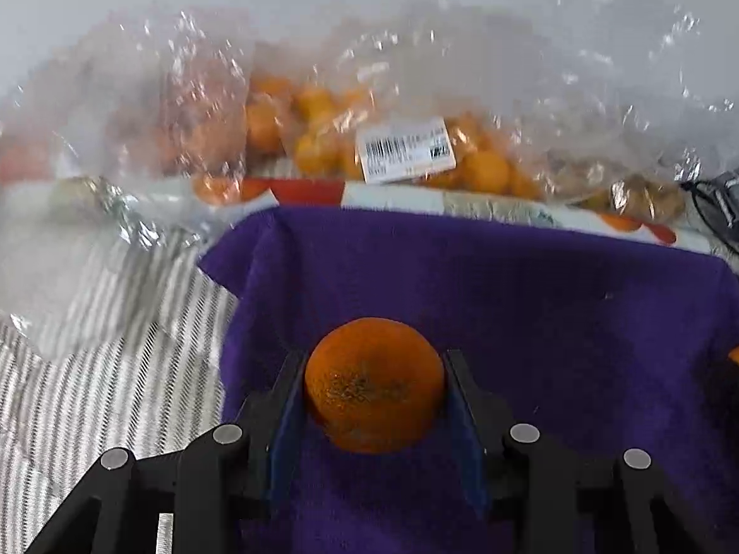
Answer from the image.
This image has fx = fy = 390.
Q: Is the orange at pixel <375, 385>'s width under 8 cm? Yes or no?
A: yes
Q: Please report the distance between the lens and the orange at pixel <375, 385>. Answer in centimetres.
A: 9.2 cm
Q: what's the real distance the purple towel at pixel <508, 302> to the orange at pixel <375, 385>
Answer in centimetres.
A: 13.0 cm
